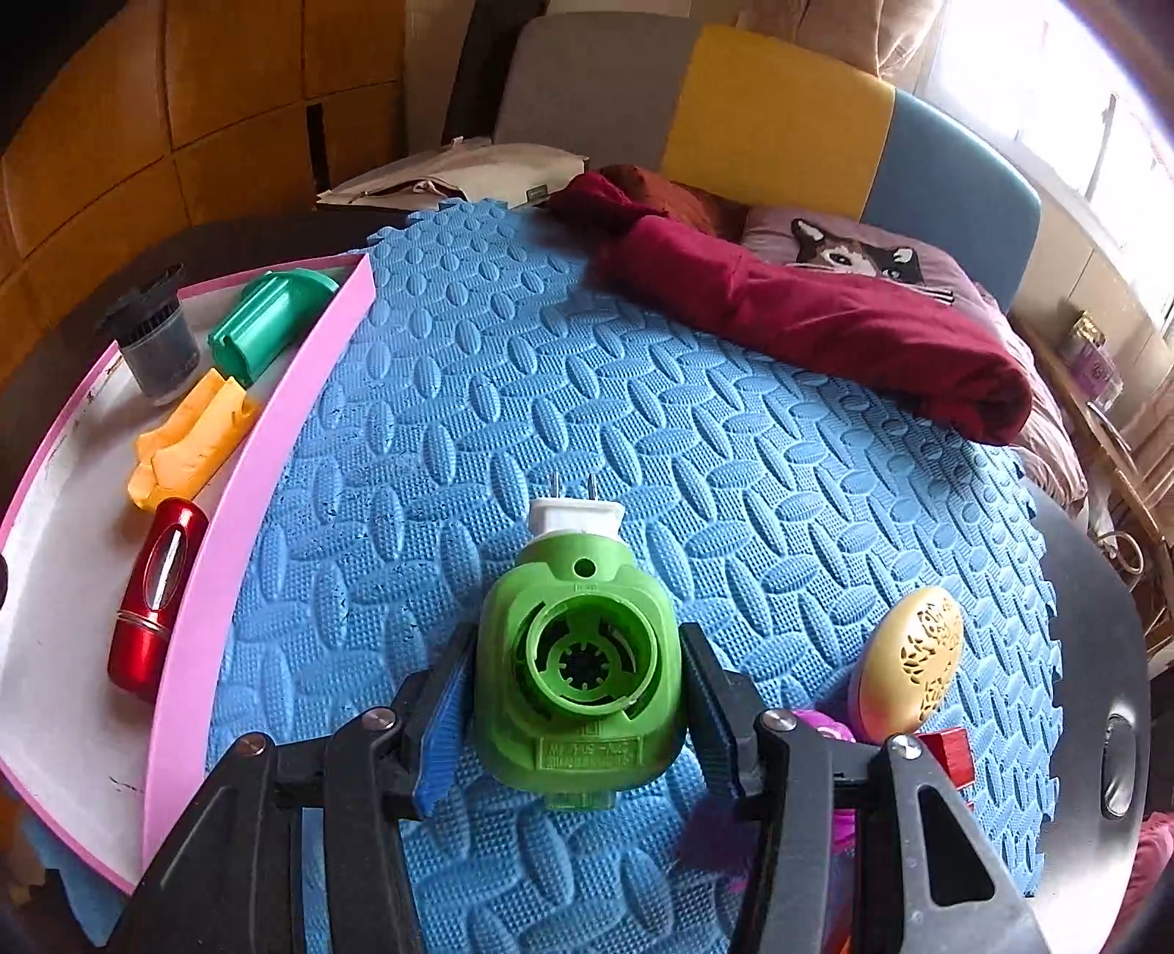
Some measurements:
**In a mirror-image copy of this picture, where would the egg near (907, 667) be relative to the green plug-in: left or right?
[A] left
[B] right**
[A]

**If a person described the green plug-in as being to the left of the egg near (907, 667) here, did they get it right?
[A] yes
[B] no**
[A]

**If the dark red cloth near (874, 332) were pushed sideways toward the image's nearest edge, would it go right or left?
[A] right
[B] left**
[A]

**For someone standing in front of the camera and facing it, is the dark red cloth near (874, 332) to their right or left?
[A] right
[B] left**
[B]

